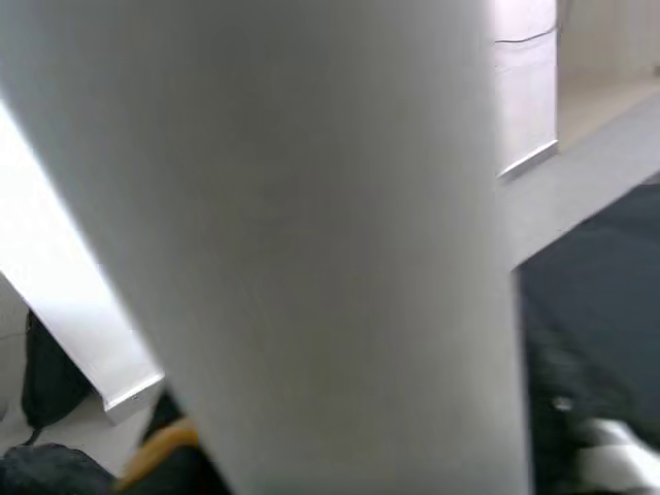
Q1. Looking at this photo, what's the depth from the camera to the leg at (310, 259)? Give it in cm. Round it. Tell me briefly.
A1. 5 centimeters, roughly.

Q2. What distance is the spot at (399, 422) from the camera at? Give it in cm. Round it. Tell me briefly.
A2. About 6 centimeters.

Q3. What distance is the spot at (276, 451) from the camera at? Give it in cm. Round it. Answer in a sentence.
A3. I'd estimate 6 centimeters.

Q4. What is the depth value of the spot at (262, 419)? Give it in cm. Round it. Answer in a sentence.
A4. The spot at (262, 419) sits about 6 centimeters away.

